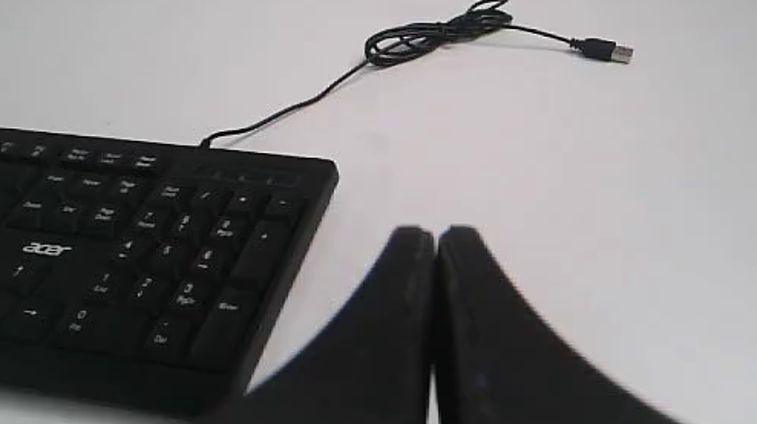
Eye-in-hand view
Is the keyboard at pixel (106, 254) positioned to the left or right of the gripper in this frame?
left
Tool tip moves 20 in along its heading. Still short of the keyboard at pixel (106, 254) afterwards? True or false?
false
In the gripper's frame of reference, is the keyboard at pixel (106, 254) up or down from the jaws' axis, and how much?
down: 4.1 in
